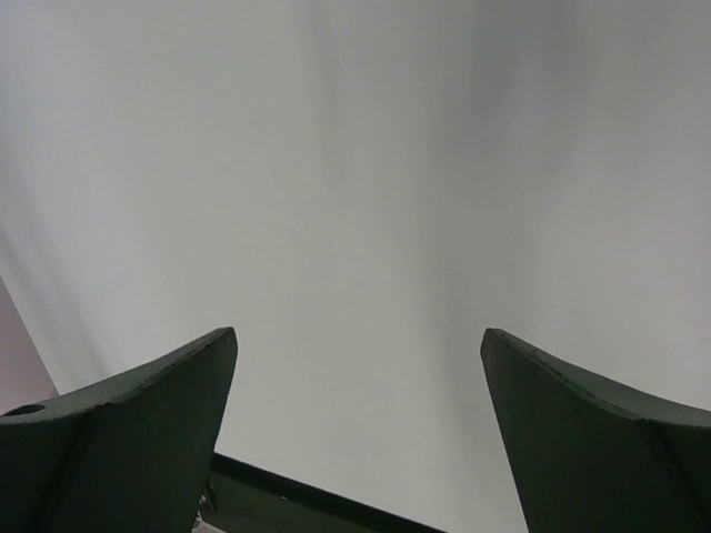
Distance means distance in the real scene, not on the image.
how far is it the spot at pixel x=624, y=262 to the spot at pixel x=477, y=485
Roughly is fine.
approx. 10 inches
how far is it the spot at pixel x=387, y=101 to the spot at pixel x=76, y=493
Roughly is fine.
approx. 10 inches
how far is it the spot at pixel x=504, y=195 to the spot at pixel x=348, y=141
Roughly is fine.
approx. 4 inches
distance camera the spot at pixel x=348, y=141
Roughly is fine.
approx. 12 inches
